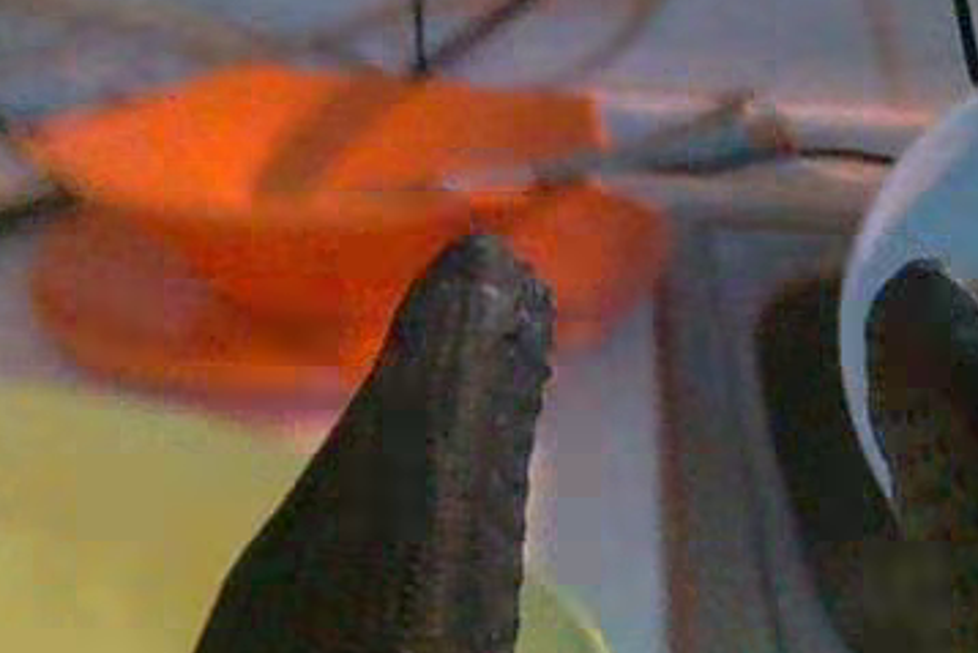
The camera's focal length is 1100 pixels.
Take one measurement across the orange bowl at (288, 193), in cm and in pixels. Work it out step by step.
True size ≈ 14.2 cm
Endpoints: (55, 175), (513, 212)
Size in pixels = √((513 - 55)² + (212 - 175)²) = 459 px
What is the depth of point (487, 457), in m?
0.074
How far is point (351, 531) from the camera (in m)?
0.066
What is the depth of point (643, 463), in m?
0.318
